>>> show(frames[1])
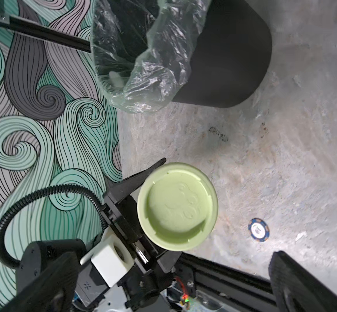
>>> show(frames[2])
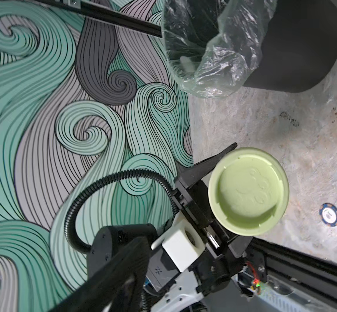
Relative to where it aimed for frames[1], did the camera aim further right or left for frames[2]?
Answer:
Left.
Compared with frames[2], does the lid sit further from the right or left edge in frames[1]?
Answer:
Right.
